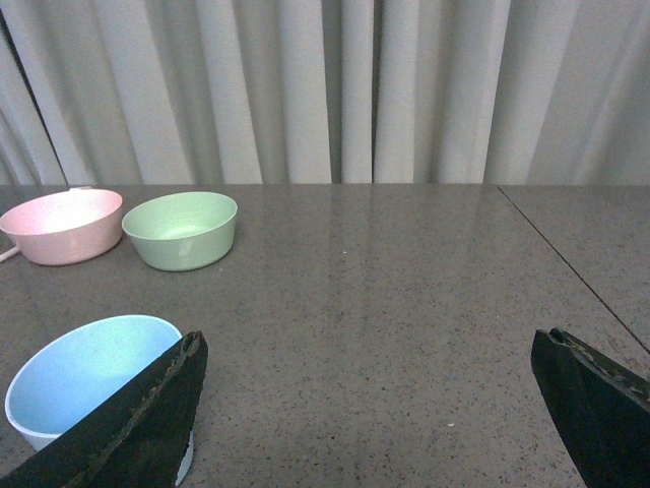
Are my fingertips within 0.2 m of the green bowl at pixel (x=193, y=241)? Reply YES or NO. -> NO
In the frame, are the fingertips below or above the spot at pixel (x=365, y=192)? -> below
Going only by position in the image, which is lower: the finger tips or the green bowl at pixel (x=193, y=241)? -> the finger tips
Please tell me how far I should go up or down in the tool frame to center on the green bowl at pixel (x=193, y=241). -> 0.123 m down
